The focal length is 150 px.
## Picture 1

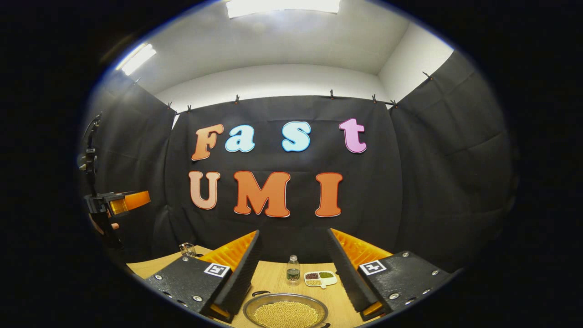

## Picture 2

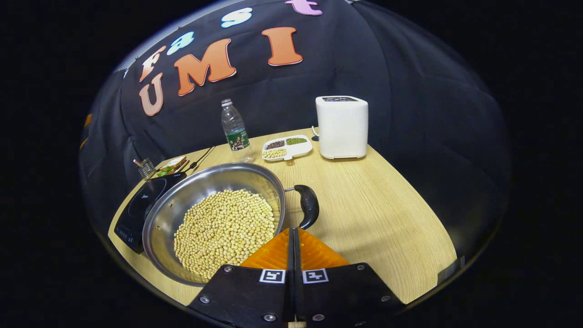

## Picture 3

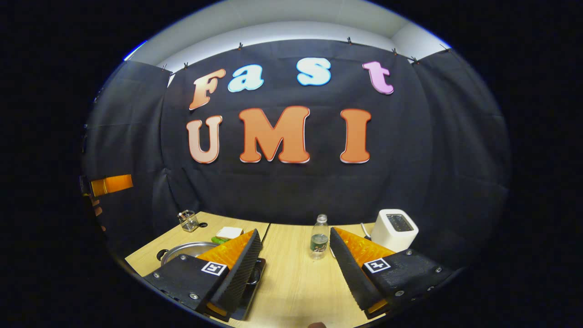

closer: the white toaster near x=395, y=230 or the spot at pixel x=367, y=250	spot at pixel x=367, y=250
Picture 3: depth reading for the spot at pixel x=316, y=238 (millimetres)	405
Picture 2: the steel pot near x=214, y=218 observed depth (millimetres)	231
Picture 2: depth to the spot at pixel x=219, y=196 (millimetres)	284
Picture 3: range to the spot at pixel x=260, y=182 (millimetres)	733
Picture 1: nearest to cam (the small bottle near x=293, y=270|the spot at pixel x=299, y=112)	small bottle near x=293, y=270
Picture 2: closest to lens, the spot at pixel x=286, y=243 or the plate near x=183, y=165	spot at pixel x=286, y=243
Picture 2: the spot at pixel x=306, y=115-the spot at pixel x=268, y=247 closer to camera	spot at pixel x=268, y=247
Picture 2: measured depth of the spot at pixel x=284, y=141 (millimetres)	498
